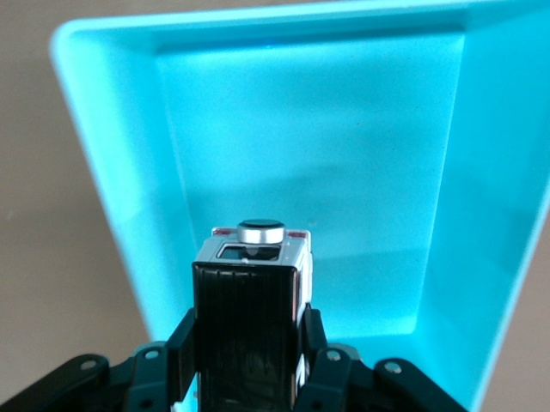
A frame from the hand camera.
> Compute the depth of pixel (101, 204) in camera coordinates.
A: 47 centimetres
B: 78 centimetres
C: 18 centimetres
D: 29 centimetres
D
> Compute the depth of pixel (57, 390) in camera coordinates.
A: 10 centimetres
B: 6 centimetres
A
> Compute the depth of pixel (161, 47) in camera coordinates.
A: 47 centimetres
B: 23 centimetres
B
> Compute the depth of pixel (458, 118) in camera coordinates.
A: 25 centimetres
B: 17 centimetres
A
